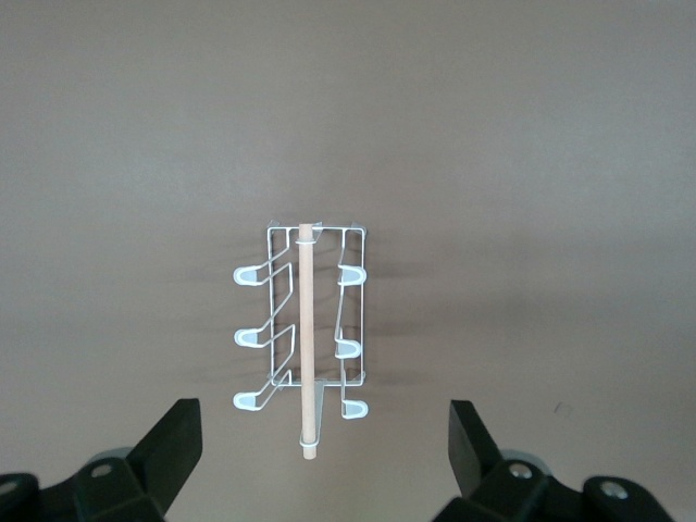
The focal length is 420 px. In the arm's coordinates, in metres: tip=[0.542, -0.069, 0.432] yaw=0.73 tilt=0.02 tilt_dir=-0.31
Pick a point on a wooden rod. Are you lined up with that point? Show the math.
Wooden rod: pixel (306, 228)
Going straight down, the gripper lands at: (341, 276)
Gap right in the picture ≈ -0.030 m
Gap up in the picture ≈ 0.071 m
Picture right, in the arm's axes = (cos(yaw), sin(yaw)) = (cos(0.73), sin(0.73)) = (0.745, 0.667)
Picture up, in the arm's axes = (-sin(yaw), cos(yaw)) = (-0.667, 0.745)
Move = gap right × picture right + gap up × picture up = -0.030 × (0.745, 0.667) + 0.071 × (-0.667, 0.745) = (-0.070, 0.033) m
Target = tip + move = (0.542, -0.069) + (-0.070, 0.033) = (0.472, -0.036) m
Length of the move = √((-0.070)² + 0.033²) = 0.077 m
Lined up (within 0.02 m)? 0.077 ≥ 0.02, so no
